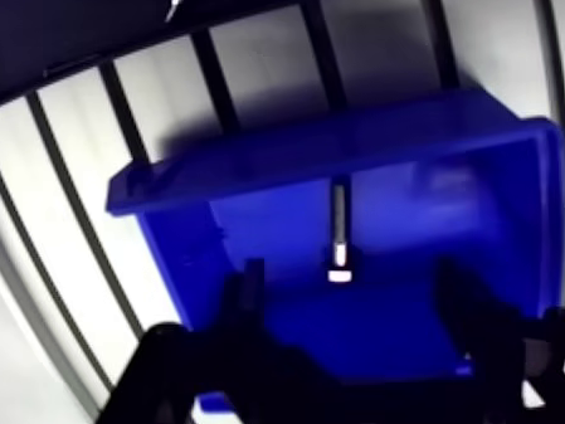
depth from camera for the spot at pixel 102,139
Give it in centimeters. Maybe 23.0 cm.
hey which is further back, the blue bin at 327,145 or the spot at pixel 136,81 My answer is the spot at pixel 136,81.
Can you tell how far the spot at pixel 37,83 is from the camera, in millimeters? 200 mm.
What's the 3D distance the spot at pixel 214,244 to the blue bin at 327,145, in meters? Around 0.097 m.
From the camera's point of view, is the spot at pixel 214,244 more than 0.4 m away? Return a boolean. false
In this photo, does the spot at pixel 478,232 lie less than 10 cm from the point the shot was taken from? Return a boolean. false
